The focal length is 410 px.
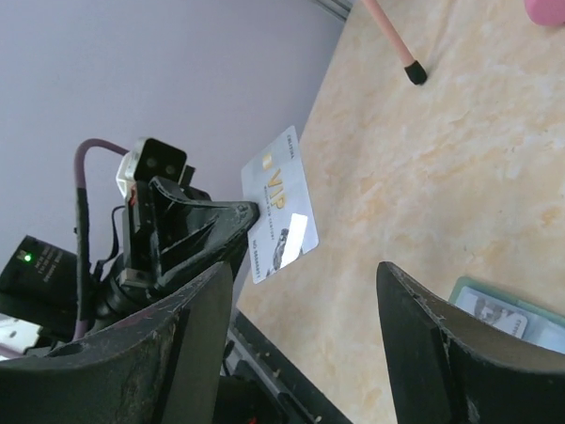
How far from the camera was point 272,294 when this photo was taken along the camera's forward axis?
644mm

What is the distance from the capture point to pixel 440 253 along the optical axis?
344 millimetres

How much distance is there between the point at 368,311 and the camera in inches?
15.97

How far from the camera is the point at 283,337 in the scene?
0.556 m

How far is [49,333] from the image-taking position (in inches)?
13.24

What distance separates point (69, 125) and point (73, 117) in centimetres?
1.6

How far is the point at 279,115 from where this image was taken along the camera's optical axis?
872mm

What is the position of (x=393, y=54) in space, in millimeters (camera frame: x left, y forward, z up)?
(-163, 583, 231)

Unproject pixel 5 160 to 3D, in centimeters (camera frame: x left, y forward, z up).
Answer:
(46.3, 71.6, 8.7)

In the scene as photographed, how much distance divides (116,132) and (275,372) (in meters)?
0.519

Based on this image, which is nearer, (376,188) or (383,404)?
(383,404)

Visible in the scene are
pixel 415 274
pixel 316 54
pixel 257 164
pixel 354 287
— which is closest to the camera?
pixel 257 164

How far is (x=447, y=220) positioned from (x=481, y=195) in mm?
39

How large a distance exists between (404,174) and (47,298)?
13.78 inches

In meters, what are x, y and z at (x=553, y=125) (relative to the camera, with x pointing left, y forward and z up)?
(-0.202, 0.286, 0.065)

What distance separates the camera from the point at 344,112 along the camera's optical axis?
0.665m

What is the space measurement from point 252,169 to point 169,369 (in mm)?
195

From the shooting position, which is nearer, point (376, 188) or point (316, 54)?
point (376, 188)

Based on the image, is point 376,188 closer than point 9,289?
No

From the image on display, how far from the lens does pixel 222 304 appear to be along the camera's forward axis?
0.430 ft

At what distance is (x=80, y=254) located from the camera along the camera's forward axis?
322 millimetres

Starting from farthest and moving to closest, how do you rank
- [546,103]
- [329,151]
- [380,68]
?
[329,151]
[380,68]
[546,103]

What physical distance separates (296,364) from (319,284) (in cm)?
10.1
